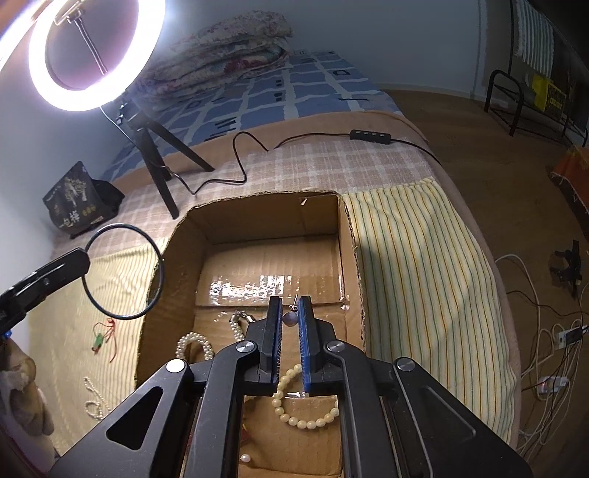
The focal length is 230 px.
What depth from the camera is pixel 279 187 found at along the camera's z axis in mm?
307

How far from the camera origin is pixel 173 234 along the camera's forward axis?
0.207 meters

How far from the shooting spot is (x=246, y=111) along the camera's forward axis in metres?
0.537

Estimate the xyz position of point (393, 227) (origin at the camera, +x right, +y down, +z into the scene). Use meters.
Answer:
(0.112, -0.018, 0.227)

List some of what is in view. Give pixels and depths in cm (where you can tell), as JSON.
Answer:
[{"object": "cream bead bracelet", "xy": [294, 409]}, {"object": "small grey bead earring", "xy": [290, 319]}, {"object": "tripod", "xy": [154, 158], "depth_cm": 28.3}, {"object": "striped cloth", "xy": [415, 279], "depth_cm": 19.2}, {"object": "box", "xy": [345, 235]}, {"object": "white pearl strand", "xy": [193, 336]}]

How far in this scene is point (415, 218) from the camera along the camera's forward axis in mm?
225

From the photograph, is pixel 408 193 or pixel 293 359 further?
pixel 408 193

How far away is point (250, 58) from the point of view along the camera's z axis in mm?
710

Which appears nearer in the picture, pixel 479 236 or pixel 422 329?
pixel 422 329

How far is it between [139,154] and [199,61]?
0.527 meters

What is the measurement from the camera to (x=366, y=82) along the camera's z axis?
550 mm

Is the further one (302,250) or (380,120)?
(380,120)

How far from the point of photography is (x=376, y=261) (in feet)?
0.697

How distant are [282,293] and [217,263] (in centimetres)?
8.7

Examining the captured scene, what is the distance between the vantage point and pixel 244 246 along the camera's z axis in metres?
0.250

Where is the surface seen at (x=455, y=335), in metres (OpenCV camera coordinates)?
(0.151, 0.083, 0.153)

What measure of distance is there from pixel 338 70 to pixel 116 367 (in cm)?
104.6

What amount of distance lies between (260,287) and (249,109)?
53.9 centimetres
